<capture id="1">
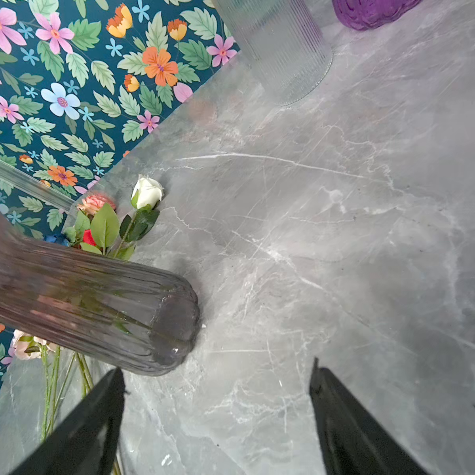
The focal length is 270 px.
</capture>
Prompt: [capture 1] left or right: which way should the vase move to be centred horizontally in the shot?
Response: Right.

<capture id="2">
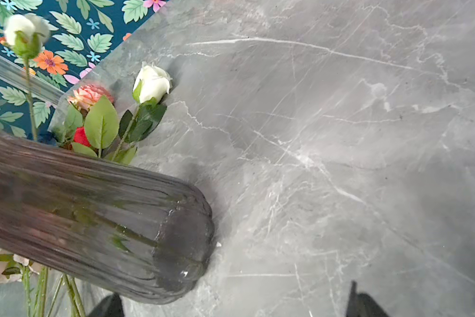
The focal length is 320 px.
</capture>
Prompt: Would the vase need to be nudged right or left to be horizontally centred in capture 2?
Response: Right.

